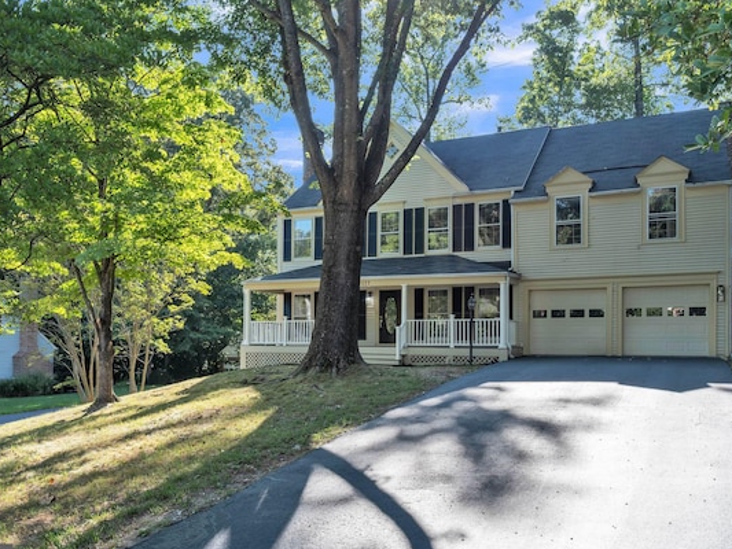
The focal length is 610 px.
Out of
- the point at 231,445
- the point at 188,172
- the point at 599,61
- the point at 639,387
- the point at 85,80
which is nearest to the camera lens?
the point at 85,80

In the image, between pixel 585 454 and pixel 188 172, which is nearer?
pixel 585 454

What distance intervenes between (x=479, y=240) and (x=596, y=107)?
13956mm

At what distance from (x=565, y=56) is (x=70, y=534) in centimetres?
3002

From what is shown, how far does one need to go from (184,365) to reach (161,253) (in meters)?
19.1

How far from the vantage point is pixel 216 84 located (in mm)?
14499

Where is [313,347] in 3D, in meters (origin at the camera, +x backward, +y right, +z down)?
(-12.14, -1.05, 1.47)

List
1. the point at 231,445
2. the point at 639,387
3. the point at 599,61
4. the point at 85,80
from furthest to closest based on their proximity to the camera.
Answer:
the point at 599,61 > the point at 639,387 > the point at 231,445 > the point at 85,80

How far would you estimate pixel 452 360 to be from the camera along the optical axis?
16681mm

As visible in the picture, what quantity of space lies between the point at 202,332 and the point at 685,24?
1006 inches

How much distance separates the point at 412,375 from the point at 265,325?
327 inches

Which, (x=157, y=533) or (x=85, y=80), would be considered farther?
(x=85, y=80)

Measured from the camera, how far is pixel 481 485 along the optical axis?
18.3ft

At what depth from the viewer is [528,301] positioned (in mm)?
17892

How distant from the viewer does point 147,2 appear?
9.92 metres

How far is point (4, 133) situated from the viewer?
6.27 meters

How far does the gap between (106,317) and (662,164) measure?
14493mm

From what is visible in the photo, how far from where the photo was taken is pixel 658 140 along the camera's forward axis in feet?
59.8

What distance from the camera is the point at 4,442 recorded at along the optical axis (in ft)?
34.2

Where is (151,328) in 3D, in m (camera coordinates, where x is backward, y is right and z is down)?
(-20.84, -7.39, 1.87)

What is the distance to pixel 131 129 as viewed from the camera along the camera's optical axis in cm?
924

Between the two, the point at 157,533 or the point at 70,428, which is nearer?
the point at 157,533

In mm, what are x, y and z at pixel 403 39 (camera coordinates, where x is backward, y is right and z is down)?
(-12865, 778, -4954)
